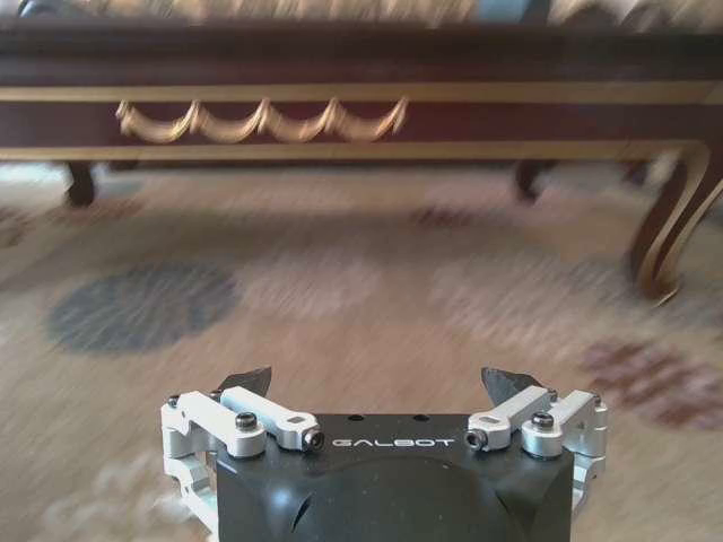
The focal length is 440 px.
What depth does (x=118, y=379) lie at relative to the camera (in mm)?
695

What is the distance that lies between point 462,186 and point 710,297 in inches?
37.03

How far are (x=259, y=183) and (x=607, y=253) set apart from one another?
1236 millimetres

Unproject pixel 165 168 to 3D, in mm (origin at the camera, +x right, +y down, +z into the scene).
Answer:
(-837, -463, 1933)

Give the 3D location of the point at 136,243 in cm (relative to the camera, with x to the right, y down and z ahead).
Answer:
(-59.7, -8.4, 119.6)

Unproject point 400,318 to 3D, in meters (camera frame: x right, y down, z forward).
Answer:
(0.086, 0.087, 0.856)

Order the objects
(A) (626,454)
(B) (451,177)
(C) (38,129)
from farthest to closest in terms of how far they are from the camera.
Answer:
(B) (451,177) > (C) (38,129) > (A) (626,454)

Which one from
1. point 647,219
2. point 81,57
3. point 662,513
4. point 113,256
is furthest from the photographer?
point 113,256

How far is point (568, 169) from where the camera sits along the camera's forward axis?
199.7 cm

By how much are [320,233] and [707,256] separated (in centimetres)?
101.1

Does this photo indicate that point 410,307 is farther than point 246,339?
Yes

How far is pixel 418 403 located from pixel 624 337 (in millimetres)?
428

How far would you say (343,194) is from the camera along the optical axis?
1.60 meters

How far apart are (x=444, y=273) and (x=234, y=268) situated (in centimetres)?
49.7

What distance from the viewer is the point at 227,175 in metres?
1.85

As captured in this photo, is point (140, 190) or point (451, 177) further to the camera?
point (451, 177)

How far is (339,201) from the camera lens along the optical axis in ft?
5.01

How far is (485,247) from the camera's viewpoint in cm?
116.3

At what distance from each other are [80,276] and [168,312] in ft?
1.01

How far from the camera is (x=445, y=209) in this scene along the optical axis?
1.45 meters

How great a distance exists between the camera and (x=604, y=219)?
1369mm

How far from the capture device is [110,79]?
0.67 metres

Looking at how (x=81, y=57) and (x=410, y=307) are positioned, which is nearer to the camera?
(x=81, y=57)
